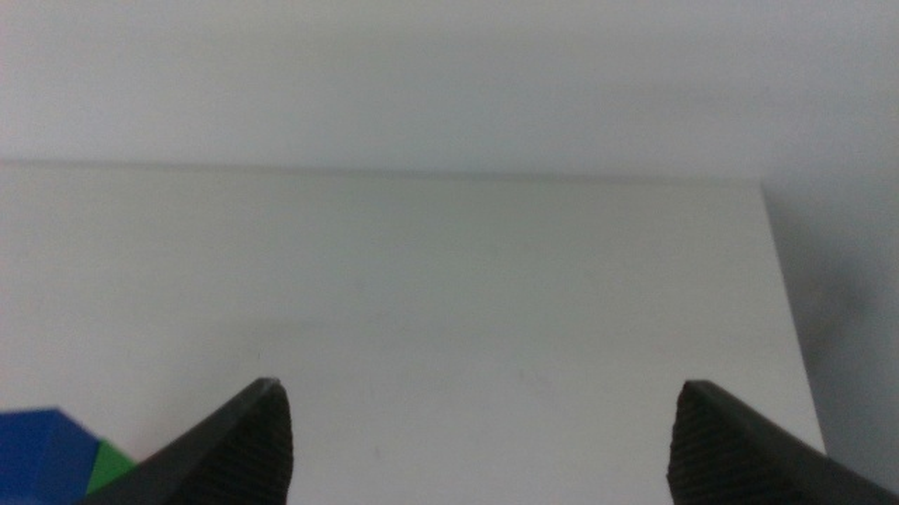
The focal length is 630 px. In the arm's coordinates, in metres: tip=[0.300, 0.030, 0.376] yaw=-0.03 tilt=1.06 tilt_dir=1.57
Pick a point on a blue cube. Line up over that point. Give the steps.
Blue cube: pixel (40, 449)
Where the gripper would land: below the image
Error right in the image ≈ -0.262 m
Error up in the image ≈ 0.101 m
Image right, in the arm's axes = (cos(yaw), sin(yaw)) = (cos(-0.03), sin(-0.03)) = (1.000, -0.030)
Image up, in the arm's axes = (-sin(yaw), cos(yaw)) = (0.030, 1.000)
Move = error right × image right + error up × image up = -0.262 × (1.000, -0.030) + 0.101 × (0.030, 1.000) = (-0.259, 0.109) m
Goal = tip + move = (0.300, 0.030) + (-0.259, 0.109) = (0.041, 0.139) m
Distance to move = √((-0.259)² + 0.109²) = 0.281 m
Lined up before moving (within 0.02 m)? 0.281 ≥ 0.02, so no
